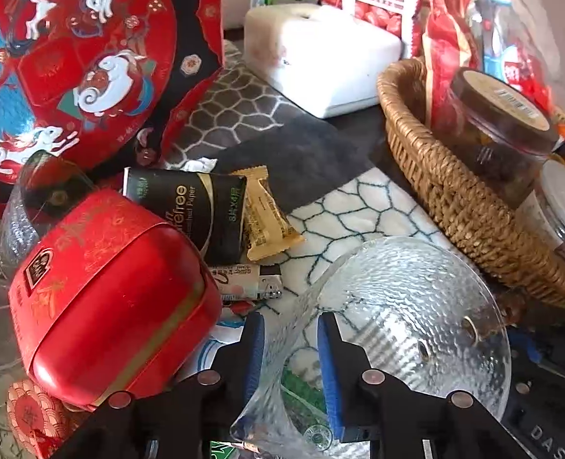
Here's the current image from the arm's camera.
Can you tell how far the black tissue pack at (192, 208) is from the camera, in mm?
159 mm

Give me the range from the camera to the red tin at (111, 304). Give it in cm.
8 cm

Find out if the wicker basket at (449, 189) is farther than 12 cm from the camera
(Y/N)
Y

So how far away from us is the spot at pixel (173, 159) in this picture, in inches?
10 in

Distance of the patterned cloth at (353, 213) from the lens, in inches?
9 in

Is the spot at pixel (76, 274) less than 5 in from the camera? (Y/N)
Y

